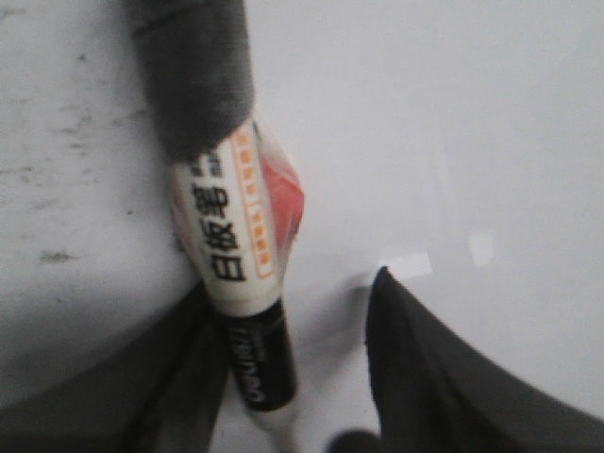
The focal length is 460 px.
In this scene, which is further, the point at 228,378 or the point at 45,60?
the point at 228,378

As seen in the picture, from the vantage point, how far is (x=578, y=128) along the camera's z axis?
0.132 meters

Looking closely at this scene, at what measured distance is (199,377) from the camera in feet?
0.297

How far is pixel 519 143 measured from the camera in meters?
0.132

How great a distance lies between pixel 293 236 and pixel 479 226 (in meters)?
0.067

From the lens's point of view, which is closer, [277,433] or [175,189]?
[175,189]

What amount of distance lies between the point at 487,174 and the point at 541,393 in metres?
0.076

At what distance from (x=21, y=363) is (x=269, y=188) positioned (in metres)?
0.086

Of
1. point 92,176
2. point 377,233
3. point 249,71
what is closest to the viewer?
point 249,71

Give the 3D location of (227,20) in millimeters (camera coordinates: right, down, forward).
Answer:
(-12, -30, 74)

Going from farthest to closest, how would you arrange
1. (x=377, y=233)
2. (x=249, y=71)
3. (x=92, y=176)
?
(x=377, y=233) → (x=92, y=176) → (x=249, y=71)

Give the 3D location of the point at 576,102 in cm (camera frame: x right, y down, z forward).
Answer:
(7.6, -2.9, 12.9)

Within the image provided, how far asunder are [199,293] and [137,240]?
0.076 feet

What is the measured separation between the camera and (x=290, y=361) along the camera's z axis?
0.109 m

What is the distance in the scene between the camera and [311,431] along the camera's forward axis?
0.479 ft

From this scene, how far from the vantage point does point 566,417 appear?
6.5 cm

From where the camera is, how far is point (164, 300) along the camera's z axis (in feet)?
0.406

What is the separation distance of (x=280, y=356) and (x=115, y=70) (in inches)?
2.85

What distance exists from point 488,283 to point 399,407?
2.91 inches

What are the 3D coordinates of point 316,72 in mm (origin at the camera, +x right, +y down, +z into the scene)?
(3, -33, 114)

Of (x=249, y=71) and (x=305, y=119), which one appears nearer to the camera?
(x=249, y=71)

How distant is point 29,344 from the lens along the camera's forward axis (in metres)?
0.121

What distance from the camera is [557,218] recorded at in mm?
145
